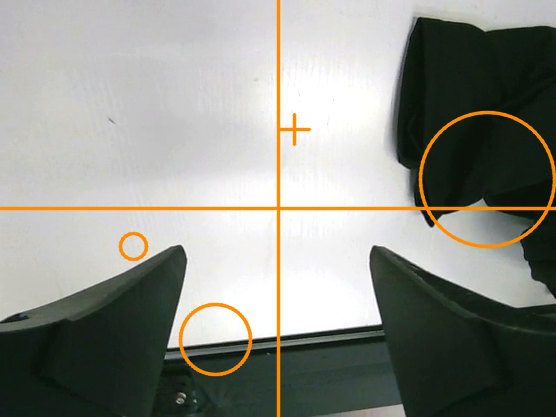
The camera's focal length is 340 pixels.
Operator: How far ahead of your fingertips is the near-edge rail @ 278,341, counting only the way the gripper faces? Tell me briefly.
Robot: About 66 millimetres, forward only.
